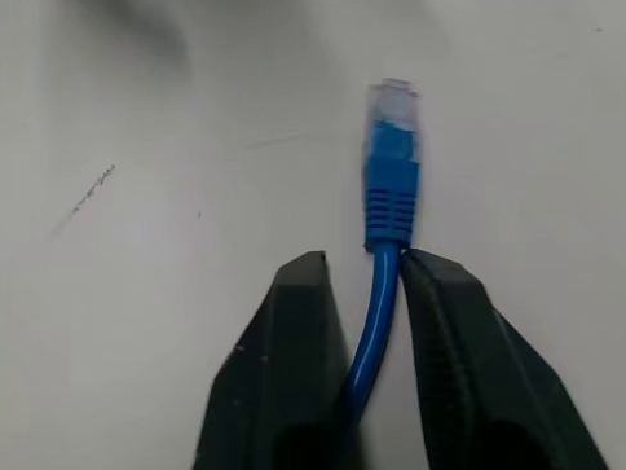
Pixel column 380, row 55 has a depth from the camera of 5.4 in.
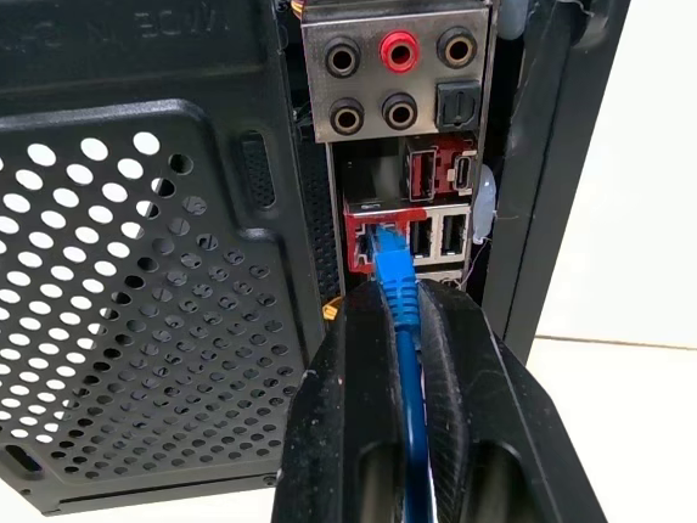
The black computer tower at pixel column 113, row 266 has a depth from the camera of 4.6 in.
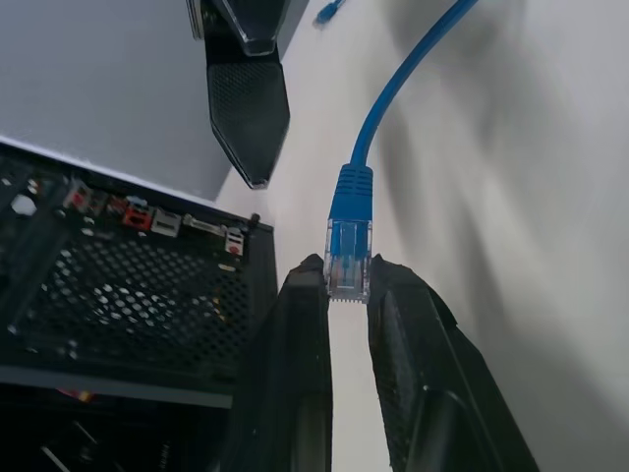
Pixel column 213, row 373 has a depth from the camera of 8.9 in.
